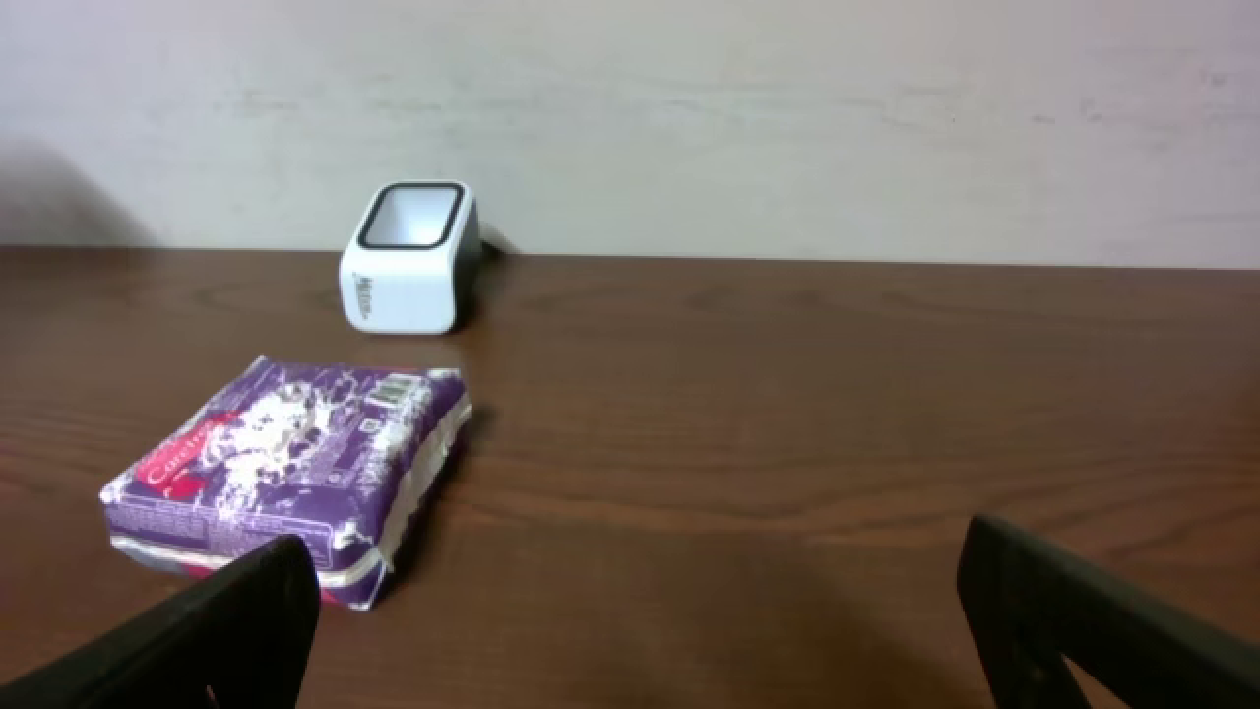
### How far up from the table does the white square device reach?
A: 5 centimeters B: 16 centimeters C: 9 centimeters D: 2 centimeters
C

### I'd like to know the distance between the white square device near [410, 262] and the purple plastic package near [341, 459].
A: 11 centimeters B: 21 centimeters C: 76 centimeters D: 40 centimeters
B

